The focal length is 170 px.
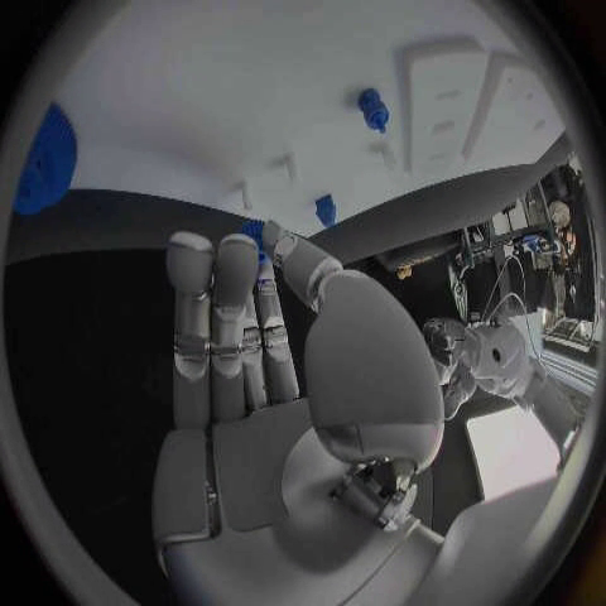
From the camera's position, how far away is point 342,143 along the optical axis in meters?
0.10

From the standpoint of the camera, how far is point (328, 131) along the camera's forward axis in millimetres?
88

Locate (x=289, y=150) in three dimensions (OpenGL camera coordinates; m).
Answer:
(-0.005, 0.083, -0.099)

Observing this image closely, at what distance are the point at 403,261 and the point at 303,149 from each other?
134.8cm

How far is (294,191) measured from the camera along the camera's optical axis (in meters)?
0.15

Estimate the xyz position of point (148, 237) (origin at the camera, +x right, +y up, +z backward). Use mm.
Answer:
(-167, 57, -141)

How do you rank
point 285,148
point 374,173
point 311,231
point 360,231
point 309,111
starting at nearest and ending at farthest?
point 309,111 < point 285,148 < point 374,173 < point 311,231 < point 360,231

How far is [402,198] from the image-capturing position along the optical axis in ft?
0.65

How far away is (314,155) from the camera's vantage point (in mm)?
108

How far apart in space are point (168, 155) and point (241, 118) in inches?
1.87

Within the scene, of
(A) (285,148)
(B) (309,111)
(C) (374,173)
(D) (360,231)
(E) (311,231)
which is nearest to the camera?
(B) (309,111)

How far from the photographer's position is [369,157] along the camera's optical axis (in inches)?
4.47

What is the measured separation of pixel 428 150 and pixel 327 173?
0.09m

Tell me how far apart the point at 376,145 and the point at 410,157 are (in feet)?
0.13

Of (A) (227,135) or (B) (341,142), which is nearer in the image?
(A) (227,135)

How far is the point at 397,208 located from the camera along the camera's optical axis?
0.755ft

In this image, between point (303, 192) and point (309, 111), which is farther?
point (303, 192)

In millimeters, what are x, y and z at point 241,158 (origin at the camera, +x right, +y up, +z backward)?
(-37, 76, -94)

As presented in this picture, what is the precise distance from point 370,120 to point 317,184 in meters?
0.08

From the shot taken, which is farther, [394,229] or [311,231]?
[394,229]

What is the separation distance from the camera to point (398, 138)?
0.09 m

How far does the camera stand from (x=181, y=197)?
10.5cm

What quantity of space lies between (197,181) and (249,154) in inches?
1.62
